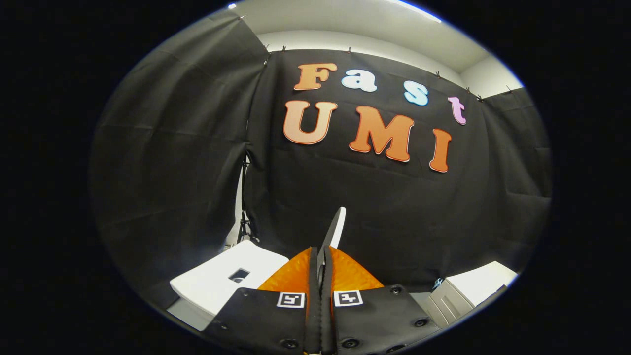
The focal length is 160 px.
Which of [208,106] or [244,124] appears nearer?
[208,106]

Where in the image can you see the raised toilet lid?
(336,226)

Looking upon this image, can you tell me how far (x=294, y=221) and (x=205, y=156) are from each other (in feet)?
2.534

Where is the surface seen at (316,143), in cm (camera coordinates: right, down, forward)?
(-2.1, -25.2, 95.6)

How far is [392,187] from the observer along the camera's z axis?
0.879 meters

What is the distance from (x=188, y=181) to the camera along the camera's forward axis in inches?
26.02

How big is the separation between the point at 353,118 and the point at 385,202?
62.0 cm

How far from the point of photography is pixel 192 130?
0.592 metres

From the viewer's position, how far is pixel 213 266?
333mm

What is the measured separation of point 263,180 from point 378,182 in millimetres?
807

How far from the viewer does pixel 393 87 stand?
80.1 centimetres

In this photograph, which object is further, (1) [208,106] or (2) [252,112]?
(2) [252,112]

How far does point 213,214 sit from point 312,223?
0.734m

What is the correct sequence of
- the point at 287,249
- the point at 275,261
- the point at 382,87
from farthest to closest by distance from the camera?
the point at 287,249 > the point at 382,87 > the point at 275,261

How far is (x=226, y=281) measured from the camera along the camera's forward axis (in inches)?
11.73

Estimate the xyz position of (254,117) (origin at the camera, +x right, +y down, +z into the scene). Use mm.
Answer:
(-482, -522, 1016)

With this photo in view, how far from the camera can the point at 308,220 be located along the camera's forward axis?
3.388ft

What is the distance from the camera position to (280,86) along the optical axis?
96.2 centimetres
